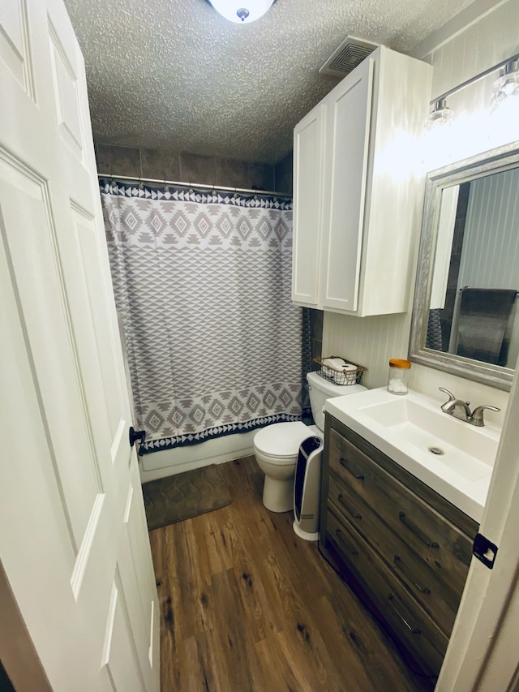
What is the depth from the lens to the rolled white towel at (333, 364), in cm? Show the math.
Edges: (322, 360), (347, 368)
True size across the view ~ 16.8 cm
Size in pixels = sqrt((347 - 322)**2 + (368 - 360)**2) = 26 px
Focal length ~ 280 px
Depth = focal length * true size / size in pixels = 280 * 16.8 / 26 = 180.9 cm
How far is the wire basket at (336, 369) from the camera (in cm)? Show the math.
Edges: (314, 360), (360, 379)
True size across the view ~ 29.3 cm
Size in pixels = sqrt((360 - 314)**2 + (379 - 360)**2) = 50 px
Depth = focal length * true size / size in pixels = 280 * 29.3 / 50 = 164.1 cm
